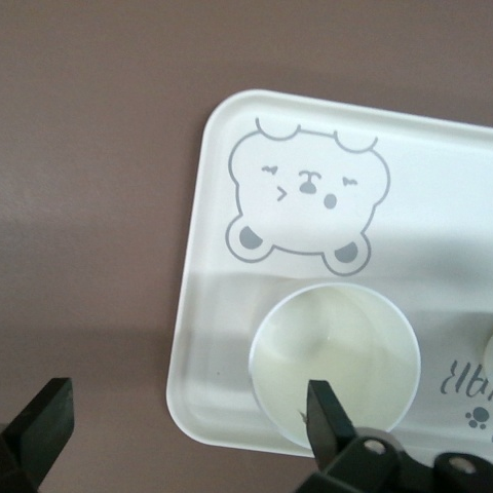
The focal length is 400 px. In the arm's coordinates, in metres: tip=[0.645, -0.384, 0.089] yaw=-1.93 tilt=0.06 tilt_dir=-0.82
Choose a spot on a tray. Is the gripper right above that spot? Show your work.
Tray: pixel (422, 213)
Spot straight below the gripper: (195, 343)
Gap right in the picture ~ 0.149 m
Gap up in the picture ~ 0.082 m
Picture right, in the arm's axes = (cos(yaw), sin(yaw)) = (cos(-1.93), sin(-1.93)) = (-0.352, -0.936)
Picture up, in the arm's axes = (-sin(yaw), cos(yaw)) = (0.936, -0.352)
Move = gap right * picture right + gap up * picture up = 0.149 * (-0.352, -0.936) + 0.082 * (0.936, -0.352) = (0.024, -0.168) m
New position = tip + move = (0.645, -0.384) + (0.024, -0.168) = (0.669, -0.552) m
Distance to move = sqrt(0.024**2 + (-0.168)**2) = 0.170 m
Lined up (within 0.02 m)? 0.170 >= 0.02, so no
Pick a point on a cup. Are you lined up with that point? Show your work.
Cup: pixel (338, 333)
Spot straight below the gripper: (195, 343)
Gap right in the picture ~ 0.094 m
Gap up in the picture ~ 0.004 m
Picture right, in the arm's axes = (cos(yaw), sin(yaw)) = (cos(-1.93), sin(-1.93)) = (-0.352, -0.936)
Picture up, in the arm's axes = (-sin(yaw), cos(yaw)) = (0.936, -0.352)
Move = gap right * picture right + gap up * picture up = 0.094 * (-0.352, -0.936) + 0.004 * (0.936, -0.352) = (-0.029, -0.089) m
New position = tip + move = (0.645, -0.384) + (-0.029, -0.089) = (0.616, -0.473) m
Distance to move = sqrt((-0.029)**2 + (-0.089)**2) = 0.094 m
Lined up (within 0.02 m)? 0.094 >= 0.02, so no
